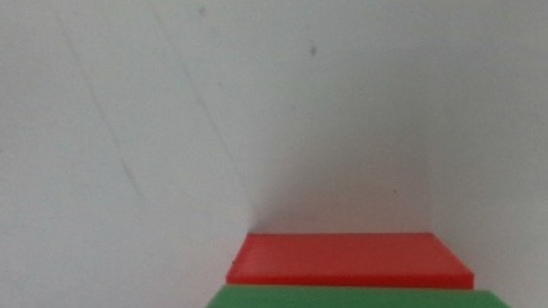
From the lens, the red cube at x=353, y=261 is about 16.6 cm away.
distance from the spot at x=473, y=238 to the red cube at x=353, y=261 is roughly 3.9 cm
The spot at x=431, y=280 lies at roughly 16.5 cm from the camera.
